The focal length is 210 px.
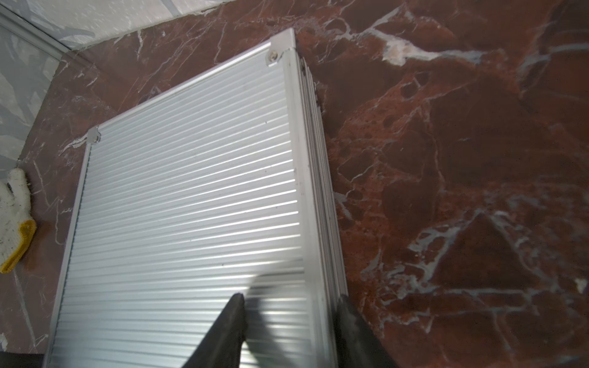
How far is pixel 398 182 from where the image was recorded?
0.466ft

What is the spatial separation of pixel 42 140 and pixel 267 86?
20.77 inches

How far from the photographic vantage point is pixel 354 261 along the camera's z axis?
14.1 cm

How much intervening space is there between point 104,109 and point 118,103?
3.5 cm

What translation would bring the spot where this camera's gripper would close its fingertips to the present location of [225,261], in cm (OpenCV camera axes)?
(-3.4, -1.2, 1.6)

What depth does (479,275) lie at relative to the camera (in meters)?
0.12

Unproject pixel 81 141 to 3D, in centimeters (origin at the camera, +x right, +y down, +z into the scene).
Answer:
(-33.3, -6.5, 33.2)

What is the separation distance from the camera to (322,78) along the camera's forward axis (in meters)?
0.18

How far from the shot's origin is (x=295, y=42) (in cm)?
12.2

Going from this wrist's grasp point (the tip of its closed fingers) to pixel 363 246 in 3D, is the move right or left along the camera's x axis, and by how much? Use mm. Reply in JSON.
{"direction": "right", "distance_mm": 51}

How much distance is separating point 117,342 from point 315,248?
13.8cm

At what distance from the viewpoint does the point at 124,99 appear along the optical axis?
31.0cm

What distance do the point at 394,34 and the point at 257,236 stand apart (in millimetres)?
184

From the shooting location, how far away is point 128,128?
17.9 centimetres

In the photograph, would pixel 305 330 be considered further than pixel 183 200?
No

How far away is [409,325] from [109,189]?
0.23 meters

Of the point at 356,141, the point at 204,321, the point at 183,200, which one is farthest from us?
the point at 356,141

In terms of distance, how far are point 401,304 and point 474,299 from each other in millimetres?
37

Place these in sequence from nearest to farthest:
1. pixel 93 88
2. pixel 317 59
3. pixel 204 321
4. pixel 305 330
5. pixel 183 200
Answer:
pixel 305 330, pixel 204 321, pixel 183 200, pixel 317 59, pixel 93 88

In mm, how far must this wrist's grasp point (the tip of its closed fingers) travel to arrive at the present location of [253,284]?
19

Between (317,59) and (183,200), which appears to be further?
(317,59)

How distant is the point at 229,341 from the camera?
0.239 feet

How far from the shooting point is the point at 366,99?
165 mm

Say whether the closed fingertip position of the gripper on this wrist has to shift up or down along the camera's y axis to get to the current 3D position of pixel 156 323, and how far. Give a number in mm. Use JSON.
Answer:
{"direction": "down", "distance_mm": 25}

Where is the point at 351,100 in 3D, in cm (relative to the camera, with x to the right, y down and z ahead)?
(5.2, -6.4, 16.9)

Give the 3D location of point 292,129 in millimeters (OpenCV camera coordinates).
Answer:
(2, -27, 109)

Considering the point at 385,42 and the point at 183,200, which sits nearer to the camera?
the point at 183,200
